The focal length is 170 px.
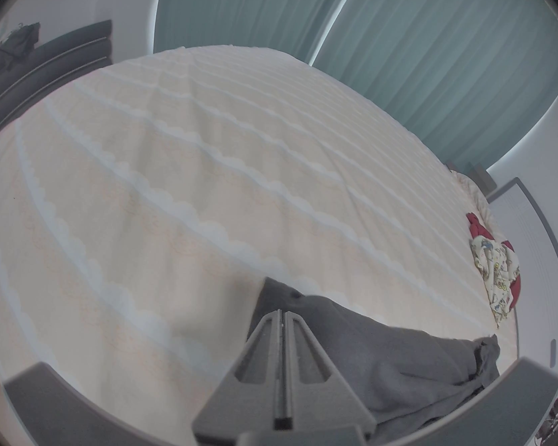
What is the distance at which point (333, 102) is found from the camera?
0.457m

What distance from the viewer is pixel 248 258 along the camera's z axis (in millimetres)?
132

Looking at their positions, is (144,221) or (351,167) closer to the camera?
(144,221)

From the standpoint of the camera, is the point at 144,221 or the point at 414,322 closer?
the point at 144,221

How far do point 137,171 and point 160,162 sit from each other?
2.4 centimetres

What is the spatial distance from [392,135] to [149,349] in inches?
32.21

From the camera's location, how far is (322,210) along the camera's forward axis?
7.43 inches

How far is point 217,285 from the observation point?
0.371ft

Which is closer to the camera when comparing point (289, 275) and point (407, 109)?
point (289, 275)

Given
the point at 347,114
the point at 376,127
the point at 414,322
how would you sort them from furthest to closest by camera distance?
the point at 376,127
the point at 347,114
the point at 414,322

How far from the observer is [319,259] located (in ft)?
0.510

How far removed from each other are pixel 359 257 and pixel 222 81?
15.71 inches

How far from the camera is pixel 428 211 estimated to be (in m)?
0.323

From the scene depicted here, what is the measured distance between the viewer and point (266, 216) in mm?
159

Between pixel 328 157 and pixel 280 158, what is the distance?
0.090 metres

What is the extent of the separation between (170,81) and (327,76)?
0.877 metres

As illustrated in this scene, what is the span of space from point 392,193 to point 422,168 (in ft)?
1.329

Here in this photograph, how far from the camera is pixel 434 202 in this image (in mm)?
379

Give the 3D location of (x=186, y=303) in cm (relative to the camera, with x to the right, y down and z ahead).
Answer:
(-6.1, 5.3, 9.9)

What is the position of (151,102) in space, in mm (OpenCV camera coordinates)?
(-186, -176, 187)

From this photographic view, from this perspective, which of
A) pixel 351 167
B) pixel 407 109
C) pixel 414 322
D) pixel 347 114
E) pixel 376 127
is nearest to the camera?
pixel 414 322

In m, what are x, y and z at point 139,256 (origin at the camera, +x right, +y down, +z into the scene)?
(-0.098, 0.023, 0.101)

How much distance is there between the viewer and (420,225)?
273 millimetres
